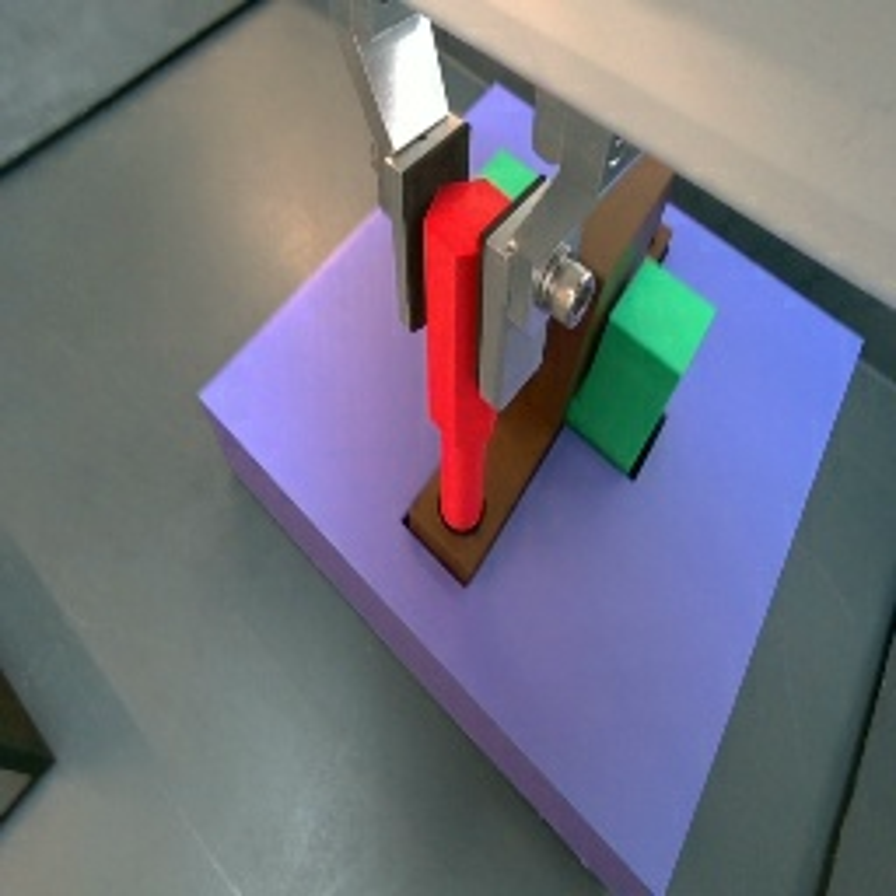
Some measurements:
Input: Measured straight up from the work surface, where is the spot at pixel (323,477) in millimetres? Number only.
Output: 54
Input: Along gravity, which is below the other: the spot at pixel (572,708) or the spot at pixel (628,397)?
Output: spot at pixel (572,708)
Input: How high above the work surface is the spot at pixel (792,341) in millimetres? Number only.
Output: 54
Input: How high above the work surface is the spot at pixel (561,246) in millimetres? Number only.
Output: 178
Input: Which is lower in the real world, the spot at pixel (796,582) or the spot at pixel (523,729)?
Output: spot at pixel (796,582)
